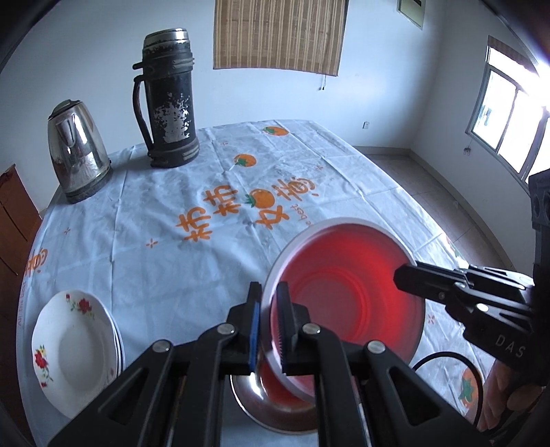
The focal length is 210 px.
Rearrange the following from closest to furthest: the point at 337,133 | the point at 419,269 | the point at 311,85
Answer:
the point at 419,269, the point at 311,85, the point at 337,133

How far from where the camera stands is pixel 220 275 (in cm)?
28.0

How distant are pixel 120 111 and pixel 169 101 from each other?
143.0 centimetres

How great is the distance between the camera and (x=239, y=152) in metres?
0.509

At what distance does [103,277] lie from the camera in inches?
9.84

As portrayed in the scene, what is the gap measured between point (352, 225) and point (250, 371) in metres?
0.101

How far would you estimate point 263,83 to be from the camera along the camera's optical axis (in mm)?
1455

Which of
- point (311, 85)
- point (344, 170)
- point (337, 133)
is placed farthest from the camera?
point (337, 133)

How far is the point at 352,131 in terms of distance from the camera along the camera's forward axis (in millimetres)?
2144

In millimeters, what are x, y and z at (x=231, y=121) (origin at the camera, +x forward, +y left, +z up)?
(1629, 330, 991)

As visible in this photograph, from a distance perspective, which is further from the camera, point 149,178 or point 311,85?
point 311,85

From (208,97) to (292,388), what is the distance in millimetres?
1840

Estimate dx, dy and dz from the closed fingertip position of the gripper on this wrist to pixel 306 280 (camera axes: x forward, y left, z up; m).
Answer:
(0.017, -0.027, 0.002)

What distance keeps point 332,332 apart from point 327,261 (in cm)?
7.7

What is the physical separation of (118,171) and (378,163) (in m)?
2.714

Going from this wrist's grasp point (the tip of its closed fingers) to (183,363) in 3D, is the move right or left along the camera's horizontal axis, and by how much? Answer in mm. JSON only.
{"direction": "left", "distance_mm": 31}

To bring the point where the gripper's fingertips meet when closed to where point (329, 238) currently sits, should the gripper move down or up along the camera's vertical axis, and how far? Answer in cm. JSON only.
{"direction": "up", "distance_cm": 3.3}

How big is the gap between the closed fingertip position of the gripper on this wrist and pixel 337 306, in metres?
0.060

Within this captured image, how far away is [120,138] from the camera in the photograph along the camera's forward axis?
4.227 ft

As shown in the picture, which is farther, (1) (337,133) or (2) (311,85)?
(1) (337,133)

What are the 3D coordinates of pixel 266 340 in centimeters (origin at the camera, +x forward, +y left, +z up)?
(9.2, 0.1, -5.1)

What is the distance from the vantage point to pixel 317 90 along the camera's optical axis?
163.7 cm

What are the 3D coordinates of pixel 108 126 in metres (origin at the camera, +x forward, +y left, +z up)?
(1.161, 1.298, 0.881)

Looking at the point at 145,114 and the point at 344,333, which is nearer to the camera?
the point at 344,333

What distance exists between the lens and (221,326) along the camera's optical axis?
80 mm

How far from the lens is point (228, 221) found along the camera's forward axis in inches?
13.68
